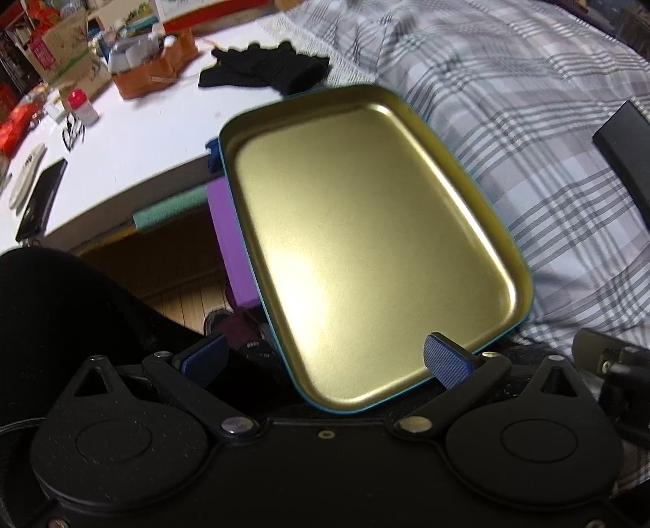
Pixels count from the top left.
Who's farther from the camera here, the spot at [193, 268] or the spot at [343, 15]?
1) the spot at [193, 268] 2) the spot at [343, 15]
1
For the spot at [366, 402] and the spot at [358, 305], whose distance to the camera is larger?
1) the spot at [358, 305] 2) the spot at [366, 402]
1
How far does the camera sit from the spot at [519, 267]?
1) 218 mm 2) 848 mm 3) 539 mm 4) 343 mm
1
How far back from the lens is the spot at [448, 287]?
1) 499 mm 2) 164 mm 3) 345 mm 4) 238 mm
4
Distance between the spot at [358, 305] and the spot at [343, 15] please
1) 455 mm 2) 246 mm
1
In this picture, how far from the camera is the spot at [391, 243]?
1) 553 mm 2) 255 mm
2
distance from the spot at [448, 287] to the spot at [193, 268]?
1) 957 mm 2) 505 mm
2
